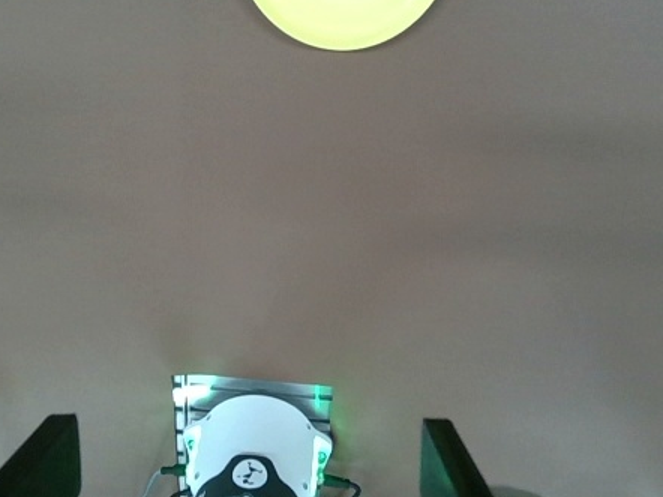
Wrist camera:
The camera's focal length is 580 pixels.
Prompt: Looking at this photo, what's the depth of pixel <288, 206>? [centimeters] Digits only.
Response: 59

Prompt: What's the range from the camera to pixel <234, 233>? [centimeters] Digits only.
Response: 61

Prompt: Compute the depth of pixel <552, 174> in camera coordinates. [centimeters] Digits only.
Response: 58

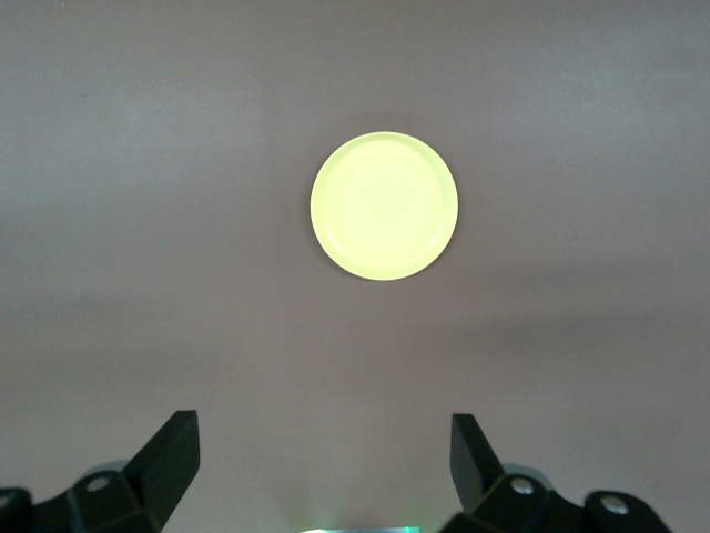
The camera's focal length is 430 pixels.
Prompt: Looking at this photo, what's the depth of pixel <381, 174>? [centimeters] Digits only.
Response: 54

Prompt: What's the range from the camera to pixel <650, 86>? [centimeters] Digits only.
Response: 52

Prompt: Compute the depth of pixel <540, 130> in camera coordinates. [centimeters] Digits only.
Response: 53

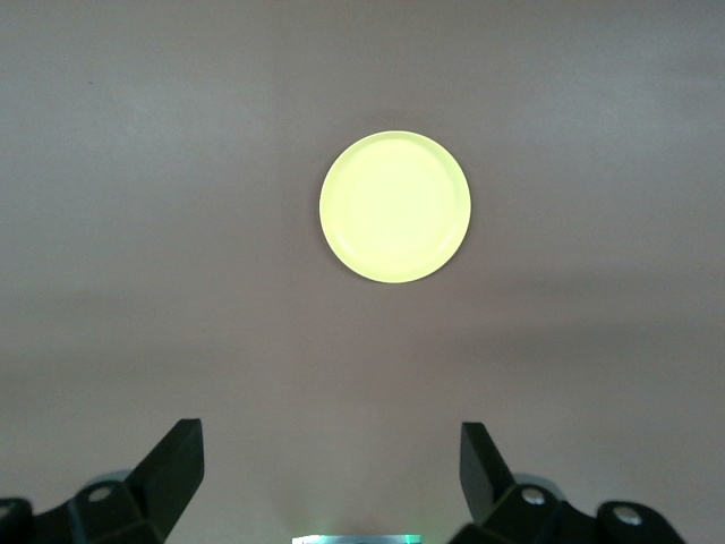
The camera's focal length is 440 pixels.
Prompt: Looking at this photo, what's the depth of pixel <246, 261>? [centimeters] Digits only.
Response: 57

Prompt: What's the range from the camera to pixel <381, 186>? [centimeters] Digits only.
Response: 54

Prompt: Compute the depth of pixel <429, 83> in camera coordinates. [centimeters] Digits only.
Response: 52

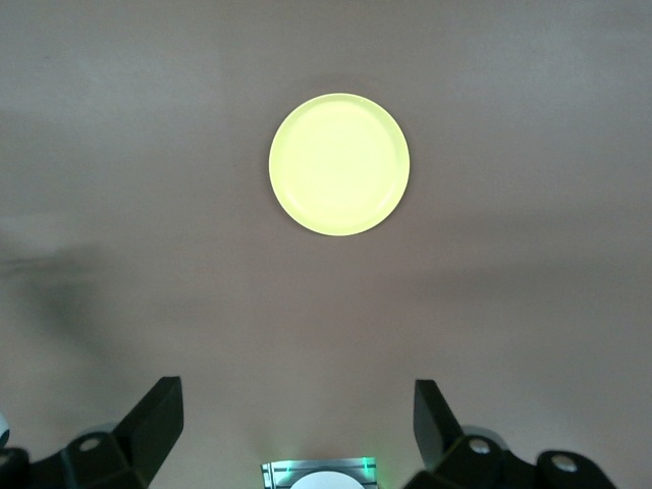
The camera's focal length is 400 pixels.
Prompt: Looking at this photo, what's the depth of pixel <227, 366>? [centimeters] Digits only.
Response: 61

Prompt: What's the range from the camera to pixel <515, 271>? [centimeters] Digits only.
Response: 57

Prompt: Compute the depth of pixel <199, 311> in camera coordinates. [centimeters] Digits only.
Response: 59

